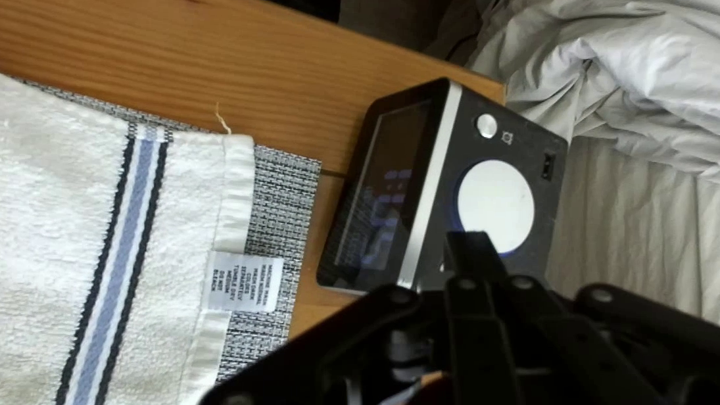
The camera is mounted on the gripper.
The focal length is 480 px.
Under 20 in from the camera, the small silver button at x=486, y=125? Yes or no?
Yes.
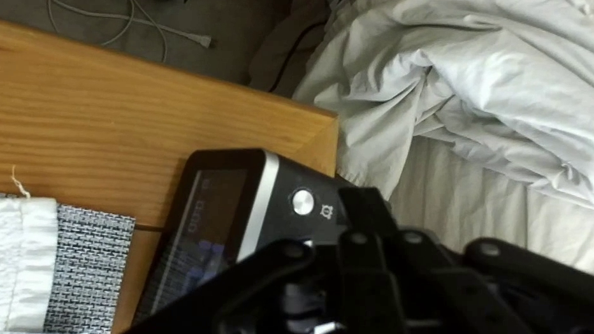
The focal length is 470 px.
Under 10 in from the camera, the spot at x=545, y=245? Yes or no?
No.
